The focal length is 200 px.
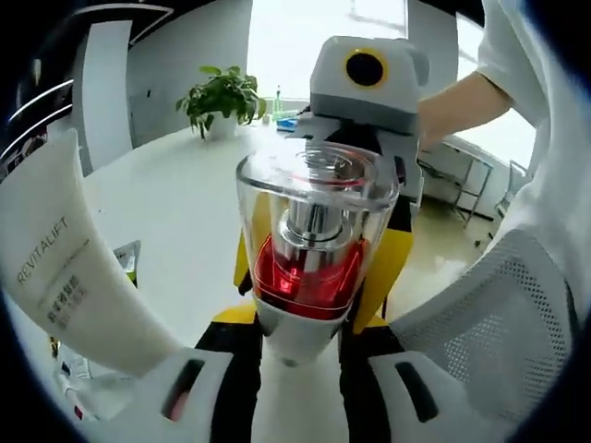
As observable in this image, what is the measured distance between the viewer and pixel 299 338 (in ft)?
0.241

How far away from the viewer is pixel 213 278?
205 millimetres

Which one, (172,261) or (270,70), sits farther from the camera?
(270,70)

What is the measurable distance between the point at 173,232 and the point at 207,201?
0.096 meters

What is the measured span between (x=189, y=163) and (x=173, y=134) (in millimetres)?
784

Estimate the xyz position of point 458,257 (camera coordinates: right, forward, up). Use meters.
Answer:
(1.468, 1.337, -0.328)

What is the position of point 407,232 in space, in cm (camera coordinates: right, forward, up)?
(4.9, 7.9, -0.5)

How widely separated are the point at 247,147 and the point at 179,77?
8.265 feet

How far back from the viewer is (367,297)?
0.070 metres

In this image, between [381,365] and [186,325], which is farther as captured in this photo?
[186,325]

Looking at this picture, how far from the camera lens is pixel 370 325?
81mm

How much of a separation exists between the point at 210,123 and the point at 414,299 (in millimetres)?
1486

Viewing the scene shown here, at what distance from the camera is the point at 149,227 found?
10.35 inches

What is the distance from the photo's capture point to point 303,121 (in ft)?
0.433

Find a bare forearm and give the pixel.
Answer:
(462,101)

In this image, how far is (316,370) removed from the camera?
133mm

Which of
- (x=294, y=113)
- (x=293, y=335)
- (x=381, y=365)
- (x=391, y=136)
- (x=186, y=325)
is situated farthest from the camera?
(x=294, y=113)

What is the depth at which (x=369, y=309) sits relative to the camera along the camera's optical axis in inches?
2.72
